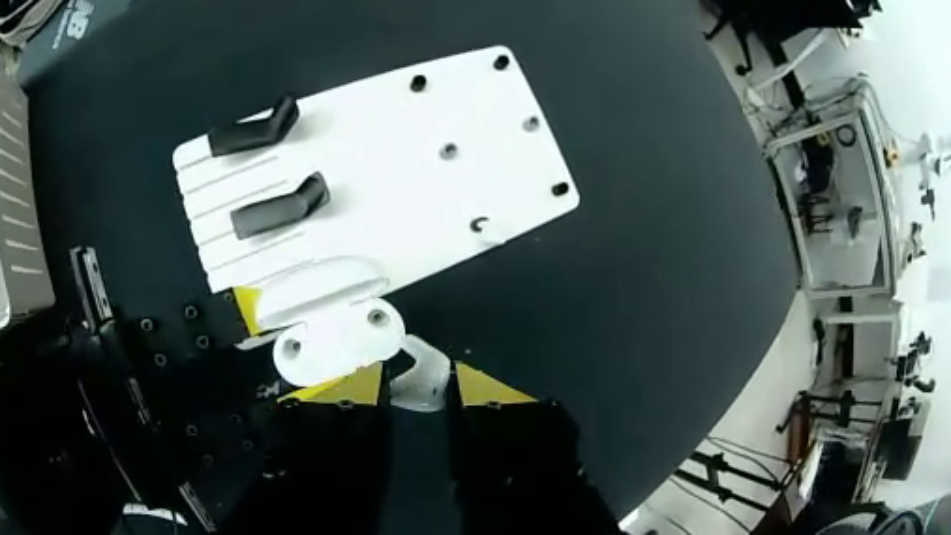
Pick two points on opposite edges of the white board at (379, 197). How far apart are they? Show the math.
Real size ≈ 15.9 cm
Endpoints: (343, 86), (408, 284)
Size in pixels = √((408 - 343)² + (284 - 86)²) = 208 px
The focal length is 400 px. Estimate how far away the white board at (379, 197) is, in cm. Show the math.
Depth = focal length · real size / size in pixels = 400 · 15.9 / 208 = 30.6 cm
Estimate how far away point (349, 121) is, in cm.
29.0
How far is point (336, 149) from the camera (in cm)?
28.5
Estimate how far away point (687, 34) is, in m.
0.422
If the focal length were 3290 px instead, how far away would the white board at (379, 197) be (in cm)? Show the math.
Depth = focal length · real size / size in pixels = 3290 · 15.9 / 208 = 251.5 cm
